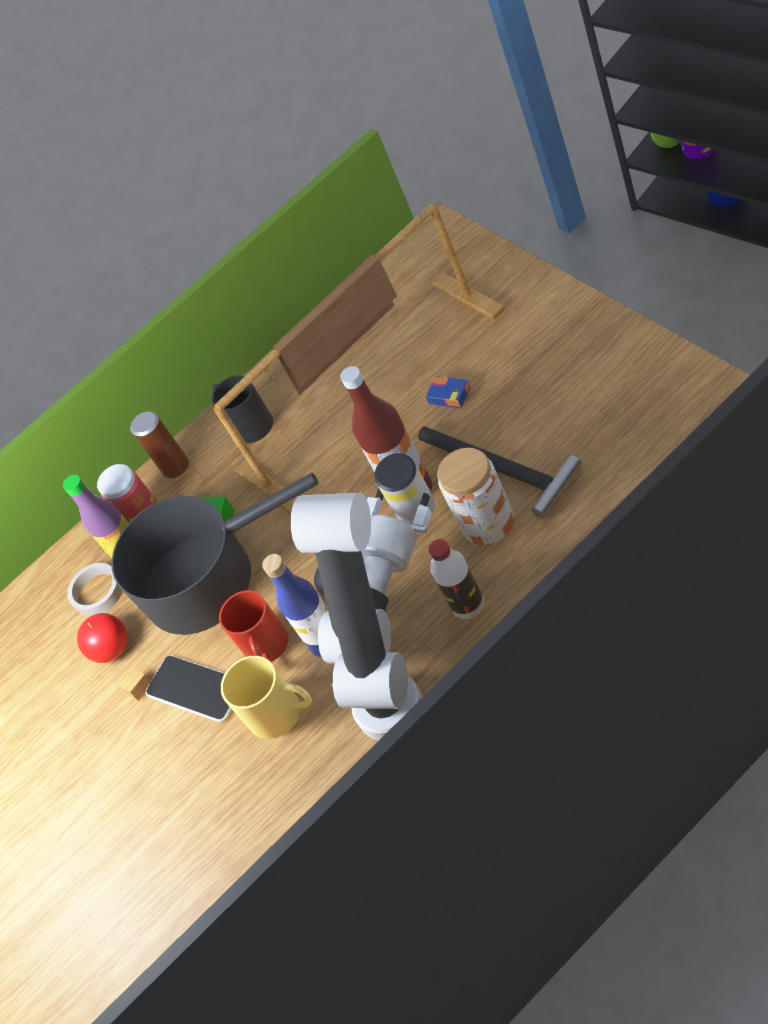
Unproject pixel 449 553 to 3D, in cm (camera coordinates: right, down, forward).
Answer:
(9.5, 6.0, 212.1)

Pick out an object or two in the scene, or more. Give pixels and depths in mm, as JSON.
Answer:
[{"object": "bottle", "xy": [455, 580], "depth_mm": 2144}, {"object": "hammer", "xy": [515, 470], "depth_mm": 2328}]

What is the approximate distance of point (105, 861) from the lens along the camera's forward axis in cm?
218.9

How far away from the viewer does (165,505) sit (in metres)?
2.42

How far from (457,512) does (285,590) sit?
0.968ft

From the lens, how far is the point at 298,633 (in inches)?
87.73

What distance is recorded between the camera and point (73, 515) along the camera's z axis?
109.56 inches

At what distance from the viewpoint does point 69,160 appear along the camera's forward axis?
182.11 inches

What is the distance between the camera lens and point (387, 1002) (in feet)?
7.56

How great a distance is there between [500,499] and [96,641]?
2.257 ft

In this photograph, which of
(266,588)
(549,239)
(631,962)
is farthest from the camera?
(549,239)

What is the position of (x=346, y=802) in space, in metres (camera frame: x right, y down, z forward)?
(-0.050, 0.384, 1.932)

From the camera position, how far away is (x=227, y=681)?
219.0 cm

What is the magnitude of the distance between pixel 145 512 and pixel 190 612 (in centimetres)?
19.9

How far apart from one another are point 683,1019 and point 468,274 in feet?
4.51

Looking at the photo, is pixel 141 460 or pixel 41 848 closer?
pixel 41 848

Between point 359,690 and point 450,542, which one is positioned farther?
point 450,542

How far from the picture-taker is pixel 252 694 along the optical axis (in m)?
2.25
